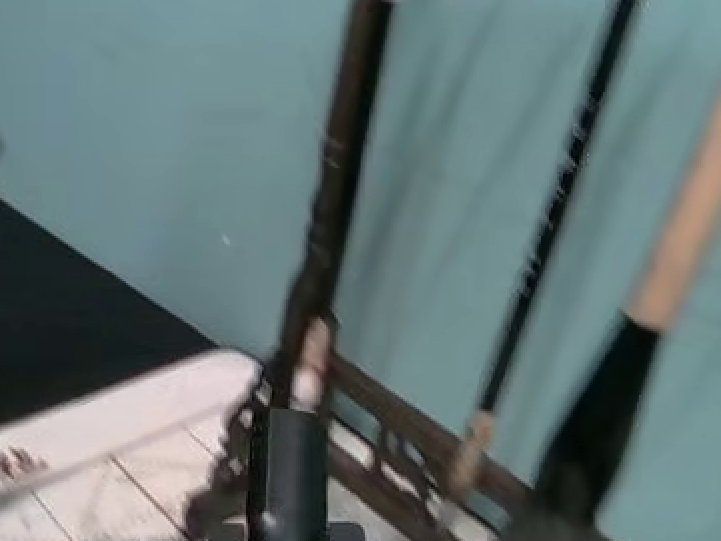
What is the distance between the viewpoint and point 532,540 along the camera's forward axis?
0.275 metres

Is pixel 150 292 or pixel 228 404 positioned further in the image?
pixel 150 292

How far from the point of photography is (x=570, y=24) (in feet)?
1.223

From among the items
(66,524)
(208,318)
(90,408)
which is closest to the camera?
(66,524)

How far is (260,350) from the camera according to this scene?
54.0 cm

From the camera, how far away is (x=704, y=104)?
0.350 metres

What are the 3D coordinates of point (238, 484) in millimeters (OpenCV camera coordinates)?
(-62, 108, 390)

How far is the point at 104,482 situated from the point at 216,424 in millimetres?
83

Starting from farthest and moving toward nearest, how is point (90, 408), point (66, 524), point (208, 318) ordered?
point (208, 318), point (90, 408), point (66, 524)

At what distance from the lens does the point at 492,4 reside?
0.392 metres

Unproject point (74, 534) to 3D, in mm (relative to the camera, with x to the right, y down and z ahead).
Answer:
(-141, 131, 369)

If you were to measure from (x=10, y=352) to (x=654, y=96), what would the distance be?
0.399 metres

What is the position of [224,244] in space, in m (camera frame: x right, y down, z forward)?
(-0.095, -0.018, 0.539)

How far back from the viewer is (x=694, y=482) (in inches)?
15.11

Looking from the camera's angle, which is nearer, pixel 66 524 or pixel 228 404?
pixel 66 524

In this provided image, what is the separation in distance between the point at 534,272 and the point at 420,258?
0.175m

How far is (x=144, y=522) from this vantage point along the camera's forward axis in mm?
387

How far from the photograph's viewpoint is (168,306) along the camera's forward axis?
0.589 m

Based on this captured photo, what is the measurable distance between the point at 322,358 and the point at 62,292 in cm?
30.6

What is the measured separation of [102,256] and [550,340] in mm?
379

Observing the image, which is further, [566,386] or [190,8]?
[190,8]

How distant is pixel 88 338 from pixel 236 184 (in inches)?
5.82

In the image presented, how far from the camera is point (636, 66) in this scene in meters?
0.361
